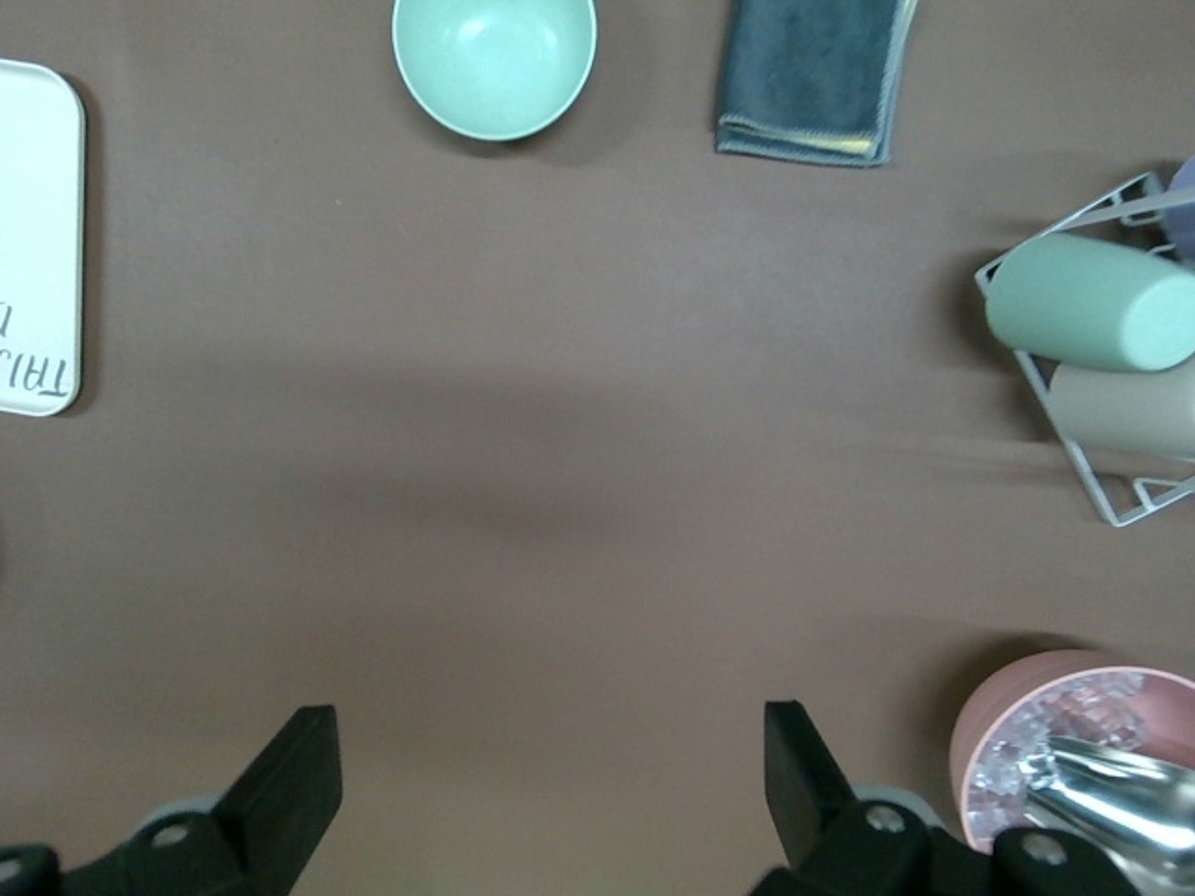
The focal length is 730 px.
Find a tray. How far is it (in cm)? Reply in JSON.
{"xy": [40, 103], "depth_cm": 54.3}
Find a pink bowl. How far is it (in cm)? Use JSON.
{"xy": [1164, 704], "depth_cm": 54.1}
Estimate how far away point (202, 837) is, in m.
0.103
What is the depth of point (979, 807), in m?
0.536
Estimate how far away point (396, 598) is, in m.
0.601
